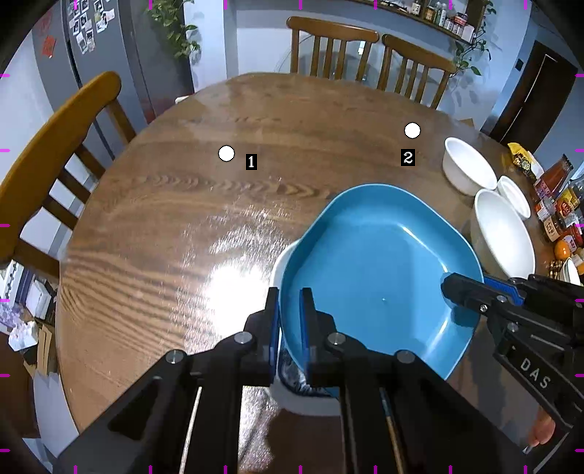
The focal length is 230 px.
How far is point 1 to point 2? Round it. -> 36 centimetres
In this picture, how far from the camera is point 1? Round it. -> 28 centimetres
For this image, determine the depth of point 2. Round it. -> 37 centimetres
